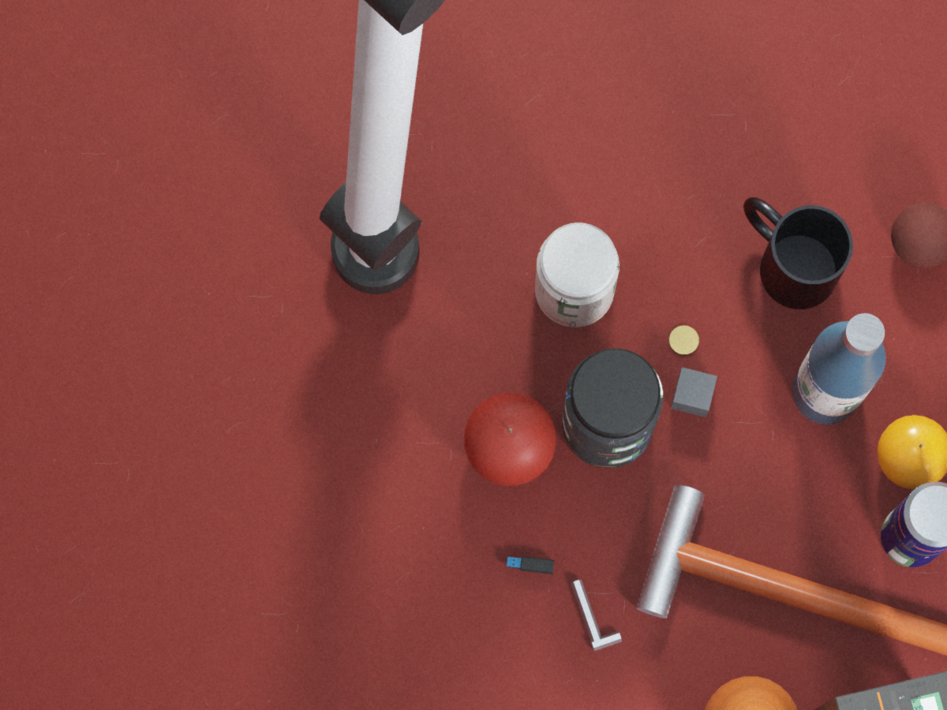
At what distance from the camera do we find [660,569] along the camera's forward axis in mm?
2159

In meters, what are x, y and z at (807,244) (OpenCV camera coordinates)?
(0.291, -0.096, 2.240)

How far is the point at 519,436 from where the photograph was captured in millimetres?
2138

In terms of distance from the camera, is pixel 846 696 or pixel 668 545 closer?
pixel 846 696

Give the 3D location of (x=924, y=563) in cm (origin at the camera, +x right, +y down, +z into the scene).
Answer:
(38.0, 17.6, 216.4)

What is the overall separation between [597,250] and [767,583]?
1.032 feet

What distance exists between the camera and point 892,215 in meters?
2.249

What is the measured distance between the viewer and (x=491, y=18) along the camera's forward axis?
2289 millimetres

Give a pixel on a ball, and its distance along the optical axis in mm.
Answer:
(921, 235), 2189 mm

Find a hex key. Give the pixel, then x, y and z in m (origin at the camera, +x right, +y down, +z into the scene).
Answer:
(591, 620), at (0.099, 0.224, 2.168)

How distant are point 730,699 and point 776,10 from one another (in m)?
0.621

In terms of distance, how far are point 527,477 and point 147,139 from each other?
45.8 cm

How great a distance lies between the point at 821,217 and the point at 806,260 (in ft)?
0.235

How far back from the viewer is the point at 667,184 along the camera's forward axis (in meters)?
2.256

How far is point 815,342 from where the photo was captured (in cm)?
208.3

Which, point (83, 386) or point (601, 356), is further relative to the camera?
point (83, 386)

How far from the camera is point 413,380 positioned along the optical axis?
2.221m

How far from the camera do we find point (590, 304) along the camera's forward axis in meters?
2.145
